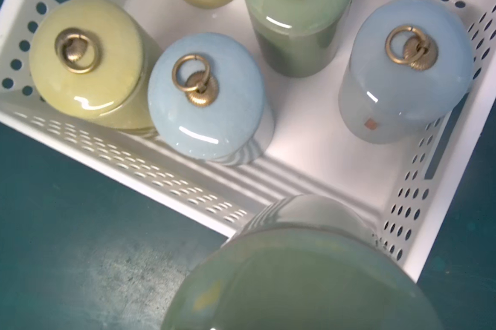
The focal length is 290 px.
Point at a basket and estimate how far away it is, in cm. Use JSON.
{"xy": [397, 180], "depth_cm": 27.4}
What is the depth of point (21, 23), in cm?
20.6
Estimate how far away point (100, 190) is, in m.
0.285
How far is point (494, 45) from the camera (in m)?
0.203
